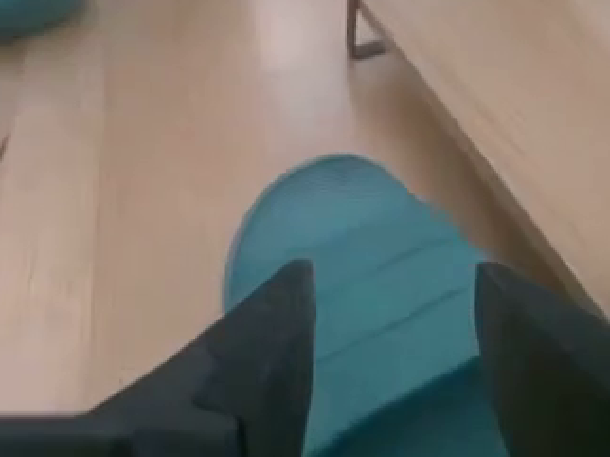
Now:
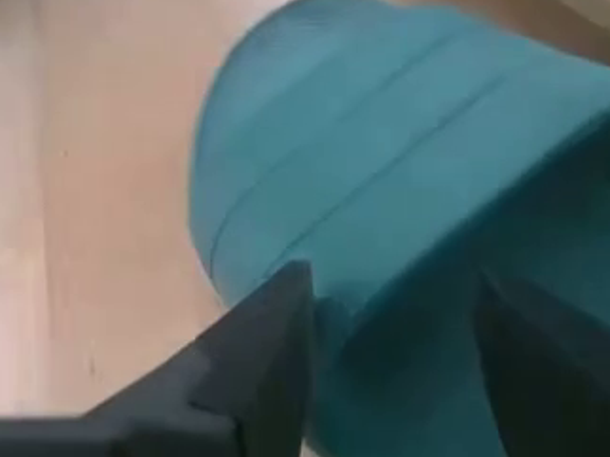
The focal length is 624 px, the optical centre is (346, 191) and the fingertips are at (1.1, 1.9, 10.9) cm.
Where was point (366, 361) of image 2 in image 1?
out of view
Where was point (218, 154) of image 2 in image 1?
[247, 283]
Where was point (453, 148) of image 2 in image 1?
[425, 338]
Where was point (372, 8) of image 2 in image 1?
[388, 191]
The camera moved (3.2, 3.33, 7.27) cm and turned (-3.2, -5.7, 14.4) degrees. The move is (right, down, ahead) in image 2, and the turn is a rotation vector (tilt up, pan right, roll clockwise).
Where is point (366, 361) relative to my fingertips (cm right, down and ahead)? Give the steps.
Match in image 1: out of view, so can't triangulate
Depth ≈ 12.7 cm
Right of the camera = (x − centre x) × depth / focal length = (366 − 346) × 12.7 / 624 = 0.4 cm
Down from the camera = (y − centre y) × depth / focal length = (361 − 191) × 12.7 / 624 = 3.5 cm
From the fingertips = (right, down, depth) − fingertips = (0.4, 3.5, 12.7) − (1.1, 1.9, 10.9) = (-0.7, 1.6, 1.8) cm
Between the fingers? no
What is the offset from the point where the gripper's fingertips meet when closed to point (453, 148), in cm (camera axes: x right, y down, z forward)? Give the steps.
Match in image 1: (425, 338)
Lens distortion: small
Corrected for the turn = (425, 338) rotated by (3.2, 5.7, -14.4) degrees = (518, 272)
Parallax in y = 272 − 148 = 124 px
Pixels from centre = 272 − 191 = 81 px
Depth = (focal length × move down − pixels from centre × move ahead) / parallax = (624 × 3.33 − 81 × 7.27) / 124 = (2077.92 − 588.87) / 124 = 1489.05 / 124 = 12.0 cm
Right of the camera = (x − centre x) × depth / focal length = (453 − 346) × 12.0 / 624 = 2.1 cm
Down from the camera = (y − centre y) × depth / focal length = (148 − 191) × 12.0 / 624 = -0.8 cm
From the fingertips = (right, down, depth) − fingertips = (2.1, -0.8, 12.0) − (1.1, 1.9, 10.9) = (1.0, -2.7, 1.1) cm
Between the fingers? no
